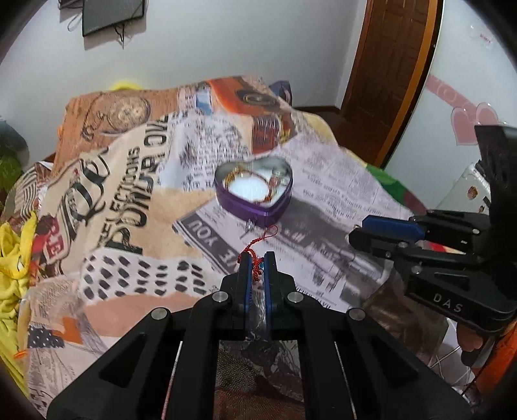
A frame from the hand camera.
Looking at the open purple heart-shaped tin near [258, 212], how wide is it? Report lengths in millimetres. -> 91 mm
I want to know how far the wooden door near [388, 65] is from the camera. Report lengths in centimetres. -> 113.6 cm
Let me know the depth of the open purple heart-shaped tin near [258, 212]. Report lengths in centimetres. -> 21.5 cm
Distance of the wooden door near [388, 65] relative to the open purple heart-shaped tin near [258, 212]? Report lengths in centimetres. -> 195.7 cm
